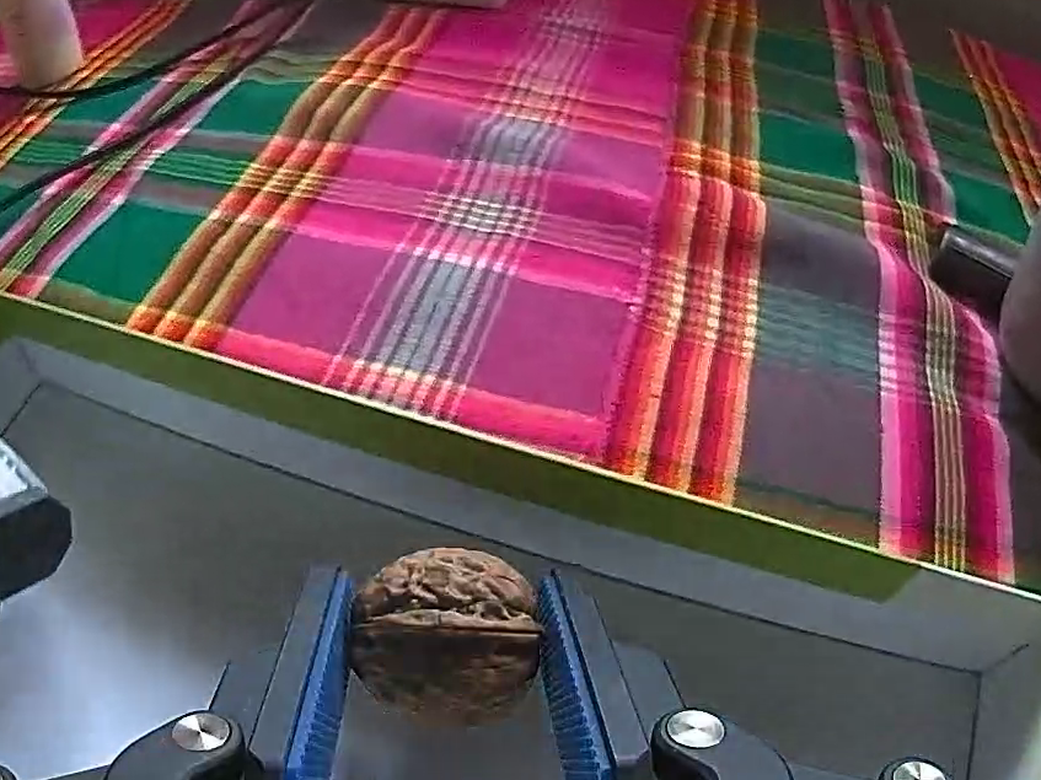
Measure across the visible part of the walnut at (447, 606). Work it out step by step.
Physical size ≈ 2.7 cm
Edges: (441, 718), (451, 546)
Size in pixels = √((451 − 441)² + (718 − 546)²) = 172 px
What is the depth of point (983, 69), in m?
0.280
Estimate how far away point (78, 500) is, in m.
0.160
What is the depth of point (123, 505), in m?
0.158
